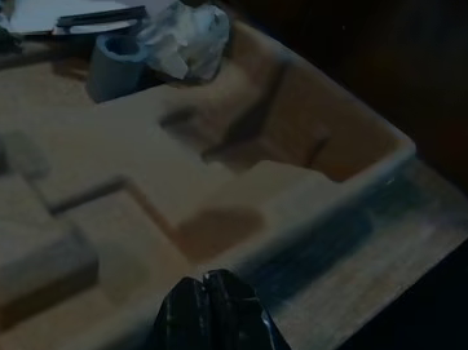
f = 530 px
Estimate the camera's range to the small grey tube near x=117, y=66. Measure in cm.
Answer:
I'd say 27 centimeters.
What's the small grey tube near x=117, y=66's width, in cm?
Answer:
About 3 centimeters across.
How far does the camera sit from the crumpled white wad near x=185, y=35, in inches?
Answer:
11 inches.
